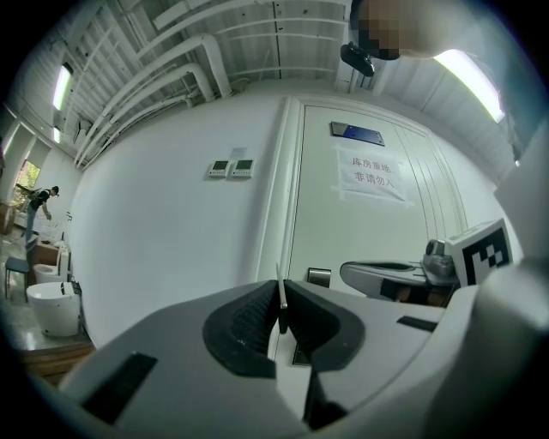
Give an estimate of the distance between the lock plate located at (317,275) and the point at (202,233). 16.3 inches
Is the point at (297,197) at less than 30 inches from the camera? yes
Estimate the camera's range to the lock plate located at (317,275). 13.9 inches
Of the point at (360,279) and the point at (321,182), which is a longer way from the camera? the point at (321,182)
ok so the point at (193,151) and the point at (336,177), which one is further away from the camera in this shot the point at (193,151)
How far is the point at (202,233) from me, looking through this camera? 17.0 inches
